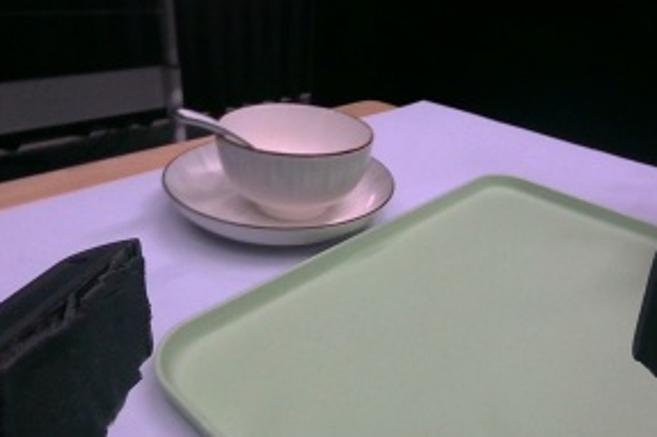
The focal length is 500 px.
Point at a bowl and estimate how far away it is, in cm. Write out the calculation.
Pixel: (301, 170)
Opposite edges: (220, 161), (367, 161)
Size in the image = 367 - 220 = 147 px
True size: about 10.3 cm
Distance = focal length * true size / size in the image = 500 * 10.3 / 147 = 35.0 cm
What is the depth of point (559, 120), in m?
1.160
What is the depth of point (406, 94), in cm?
151.8
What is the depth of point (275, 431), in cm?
22.1
